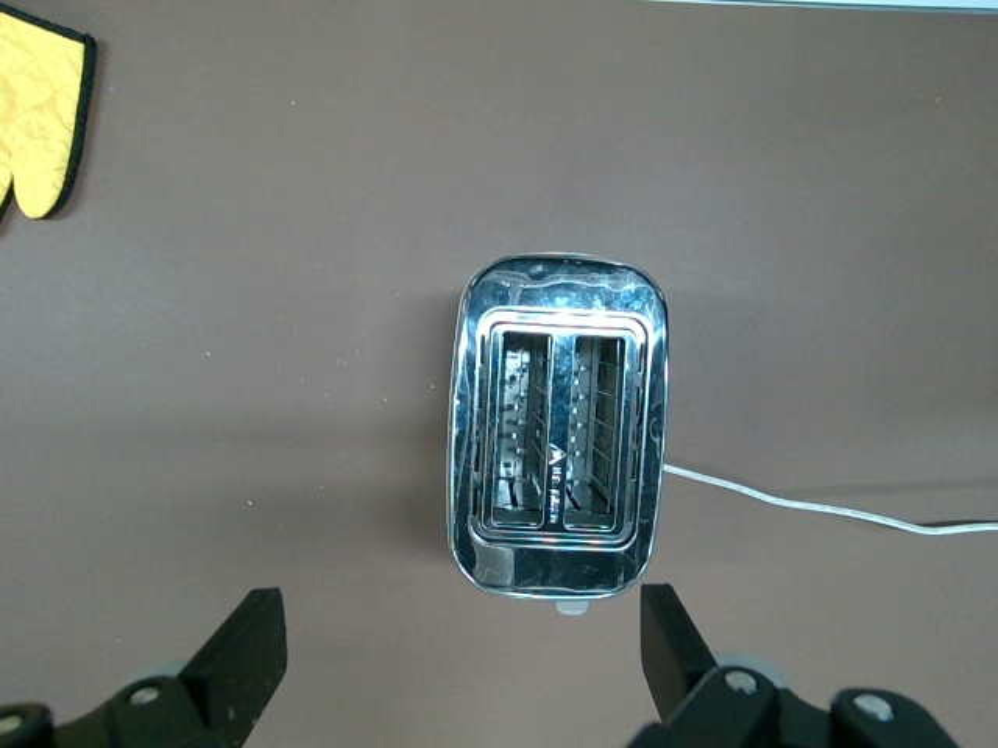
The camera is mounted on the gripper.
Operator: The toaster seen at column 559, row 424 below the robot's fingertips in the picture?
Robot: no
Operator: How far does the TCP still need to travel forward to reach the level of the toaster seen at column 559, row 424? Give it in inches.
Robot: 10.6 inches
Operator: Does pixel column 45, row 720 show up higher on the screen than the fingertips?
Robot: no
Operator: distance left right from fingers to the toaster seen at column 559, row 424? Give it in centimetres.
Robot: 5.4 centimetres right
